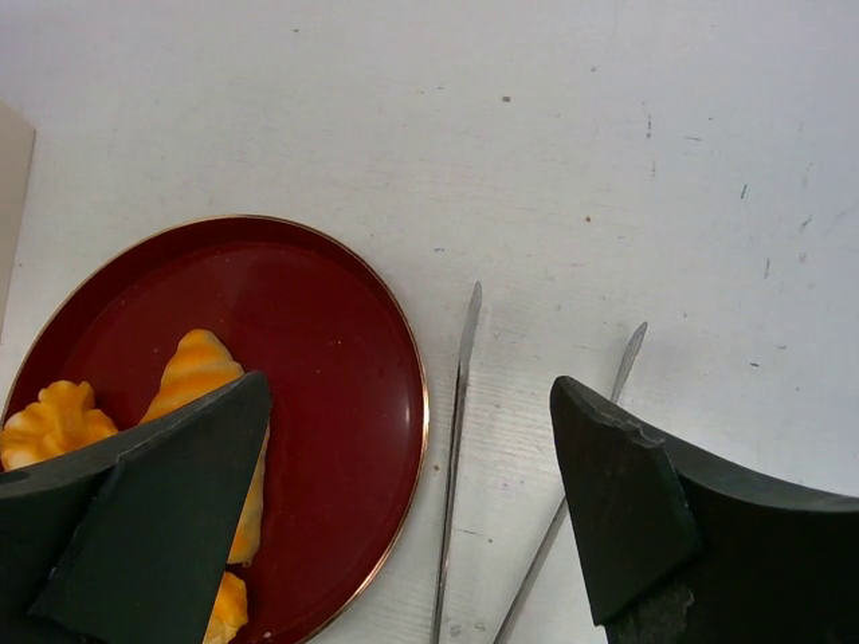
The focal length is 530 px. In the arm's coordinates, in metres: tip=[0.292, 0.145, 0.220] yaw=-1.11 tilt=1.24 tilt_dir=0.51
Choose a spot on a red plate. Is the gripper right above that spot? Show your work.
Red plate: at (293, 302)
Going straight down, the gripper lands at: (466, 462)
Gap right in the picture ≈ -0.124 m
Gap up in the picture ≈ 0.114 m
Picture right, in the arm's axes = (cos(yaw), sin(yaw)) = (cos(-1.11), sin(-1.11)) = (0.445, -0.896)
Picture up, in the arm's axes = (-sin(yaw), cos(yaw)) = (0.896, 0.445)
Move = gap right × picture right + gap up × picture up = -0.124 × (0.445, -0.896) + 0.114 × (0.896, 0.445) = (0.047, 0.162) m
Goal = tip + move = (0.292, 0.145) + (0.047, 0.162) = (0.339, 0.307) m
Distance to move = √(0.047² + 0.162²) = 0.169 m
Lined up (within 0.02 m)? 0.169 ≥ 0.02, so no
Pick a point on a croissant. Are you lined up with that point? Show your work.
Croissant: at (61, 423)
Going straight down, the gripper lands at: (466, 462)
Gap right in the picture ≈ -0.268 m
Gap up in the picture ≈ 0.022 m
Picture right, in the arm's axes = (cos(yaw), sin(yaw)) = (cos(-1.11), sin(-1.11)) = (0.445, -0.896)
Picture up, in the arm's axes = (-sin(yaw), cos(yaw)) = (0.896, 0.445)
Move = gap right × picture right + gap up × picture up = -0.268 × (0.445, -0.896) + 0.022 × (0.896, 0.445) = (-0.100, 0.250) m
Goal = tip + move = (0.292, 0.145) + (-0.100, 0.250) = (0.192, 0.395) m
Distance to move = √((-0.100)² + 0.250²) = 0.269 m
Lined up (within 0.02 m)? 0.269 ≥ 0.02, so no
